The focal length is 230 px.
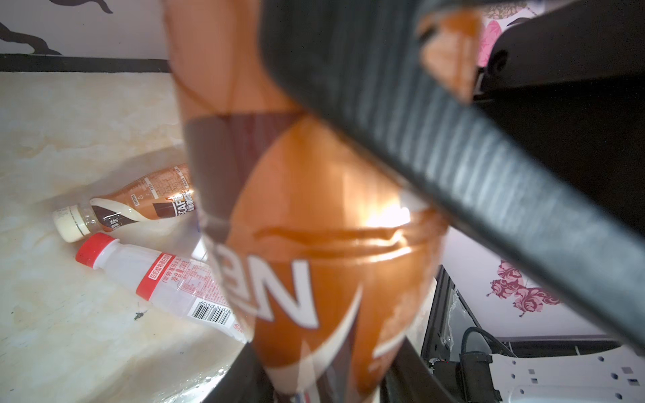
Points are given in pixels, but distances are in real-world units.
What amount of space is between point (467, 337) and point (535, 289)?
0.714ft

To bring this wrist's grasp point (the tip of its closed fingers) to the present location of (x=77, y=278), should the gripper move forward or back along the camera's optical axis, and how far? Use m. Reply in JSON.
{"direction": "forward", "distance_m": 0.127}

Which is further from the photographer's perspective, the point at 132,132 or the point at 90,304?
the point at 132,132

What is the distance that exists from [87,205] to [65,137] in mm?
101

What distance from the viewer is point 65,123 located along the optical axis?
261 millimetres

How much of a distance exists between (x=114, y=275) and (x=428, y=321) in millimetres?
624

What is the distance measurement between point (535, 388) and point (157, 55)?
77.7 cm

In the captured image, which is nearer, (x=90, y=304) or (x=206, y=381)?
(x=90, y=304)

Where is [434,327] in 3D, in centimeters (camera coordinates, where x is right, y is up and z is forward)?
(27.1, -31.7, 56.3)

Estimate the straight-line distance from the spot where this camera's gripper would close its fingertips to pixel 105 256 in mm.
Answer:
247

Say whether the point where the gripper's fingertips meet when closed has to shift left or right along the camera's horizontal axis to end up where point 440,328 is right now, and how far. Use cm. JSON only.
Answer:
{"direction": "right", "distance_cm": 29.2}

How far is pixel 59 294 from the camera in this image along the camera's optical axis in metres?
0.210

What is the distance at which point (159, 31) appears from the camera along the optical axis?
364 millimetres

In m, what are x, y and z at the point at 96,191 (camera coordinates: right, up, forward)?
(-0.262, 0.000, 0.256)

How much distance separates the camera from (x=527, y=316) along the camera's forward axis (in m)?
0.642

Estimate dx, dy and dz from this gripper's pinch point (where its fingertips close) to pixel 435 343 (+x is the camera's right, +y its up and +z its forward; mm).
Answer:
(261, -286, 440)

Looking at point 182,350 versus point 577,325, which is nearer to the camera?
point 182,350

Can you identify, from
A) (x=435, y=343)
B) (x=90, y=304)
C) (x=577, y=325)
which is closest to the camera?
(x=90, y=304)

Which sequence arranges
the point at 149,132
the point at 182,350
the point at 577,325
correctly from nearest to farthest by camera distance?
the point at 182,350 < the point at 149,132 < the point at 577,325

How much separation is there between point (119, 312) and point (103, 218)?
0.092 m

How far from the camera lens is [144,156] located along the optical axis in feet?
0.992

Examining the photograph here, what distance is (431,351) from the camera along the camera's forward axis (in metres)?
0.515

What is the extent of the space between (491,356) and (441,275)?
31.4 centimetres

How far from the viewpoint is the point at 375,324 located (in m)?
0.052

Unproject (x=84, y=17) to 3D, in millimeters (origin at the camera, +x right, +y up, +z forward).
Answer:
(-316, 212, 292)

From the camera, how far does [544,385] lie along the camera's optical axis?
32.2 cm

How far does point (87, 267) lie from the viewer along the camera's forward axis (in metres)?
0.228
